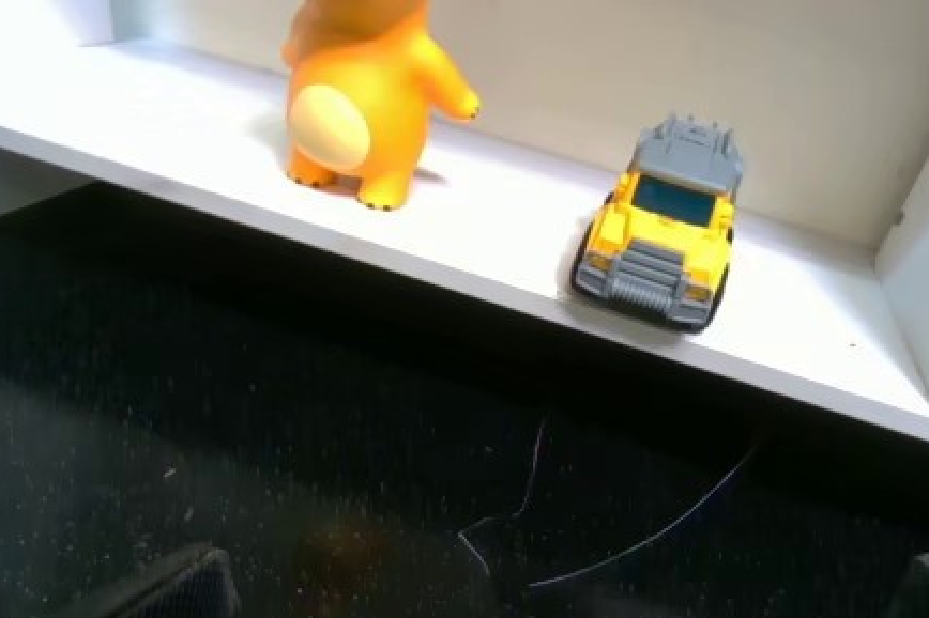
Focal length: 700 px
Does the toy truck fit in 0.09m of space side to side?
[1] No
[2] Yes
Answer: 2
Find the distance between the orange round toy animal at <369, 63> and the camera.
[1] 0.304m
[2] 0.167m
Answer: 1
